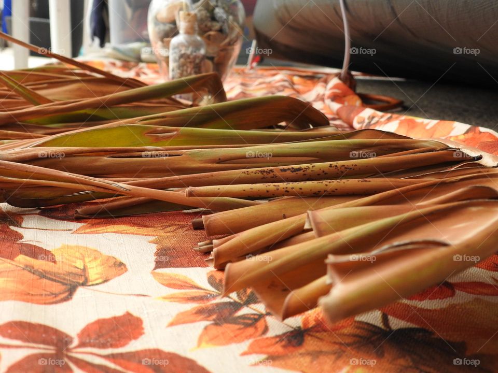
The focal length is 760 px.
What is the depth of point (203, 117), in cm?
65.8
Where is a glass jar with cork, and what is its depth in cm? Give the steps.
Pixel: (187, 49)
Edges: (187, 76), (188, 11)
Size in the image = √((188 − 187)² + (76 − 11)²) = 65 px
Actual size ≈ 8.5 cm
Distance from the camera = focal length × actual size ÷ size in the image = 760 × 8.5 ÷ 65 = 99.4 cm
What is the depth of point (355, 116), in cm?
86.7
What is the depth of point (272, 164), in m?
0.587
